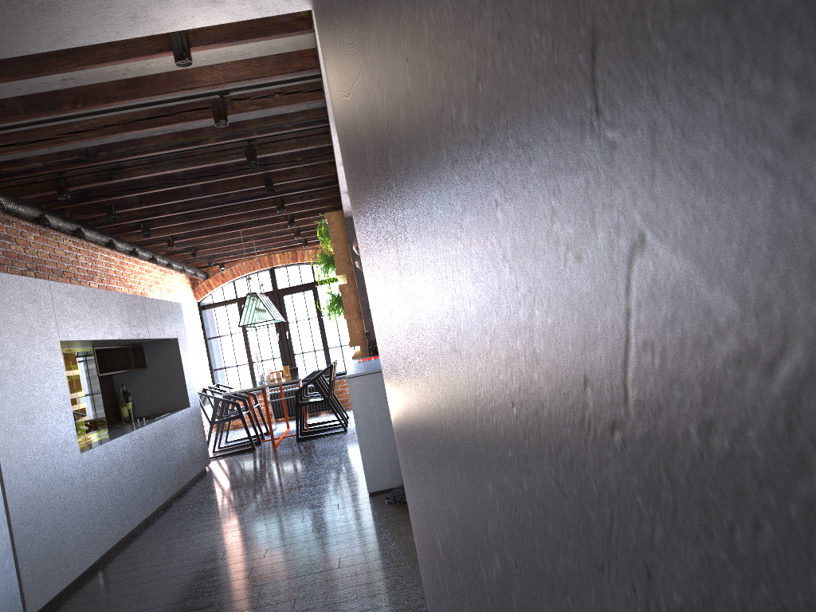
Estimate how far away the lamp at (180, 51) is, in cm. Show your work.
Edge pixels: (178, 31), (184, 67)
Actual size ≈ 17.6 cm
Size in pixels = √((184 - 178)² + (67 - 31)²) = 36 px
Focal length ≈ 710 px
Distance from the camera = focal length × actual size / size in pixels = 710 × 17.6 / 36 = 347.1 cm
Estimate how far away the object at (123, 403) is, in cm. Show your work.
Edge pixels: (122, 384), (128, 421)
Actual size ≈ 37.6 cm
Size in pixels = √((128 - 122)² + (421 - 384)²) = 37 px
Distance from the camera = focal length × actual size / size in pixels = 710 × 37.6 / 37 = 721.5 cm
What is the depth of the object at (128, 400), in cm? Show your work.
Edge pixels: (122, 382), (127, 417)
Actual size ≈ 34.9 cm
Size in pixels = √((127 - 122)² + (417 - 382)²) = 35 px
Distance from the camera = focal length × actual size / size in pixels = 710 × 34.9 / 35 = 708.0 cm
